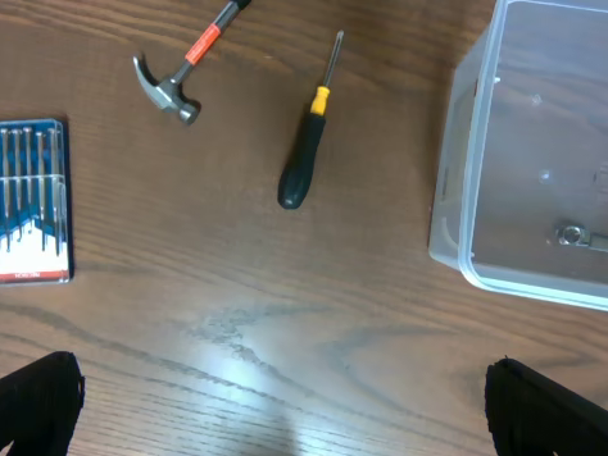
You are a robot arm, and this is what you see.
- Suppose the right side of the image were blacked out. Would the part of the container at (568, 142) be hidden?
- Yes.
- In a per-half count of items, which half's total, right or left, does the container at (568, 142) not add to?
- Left.
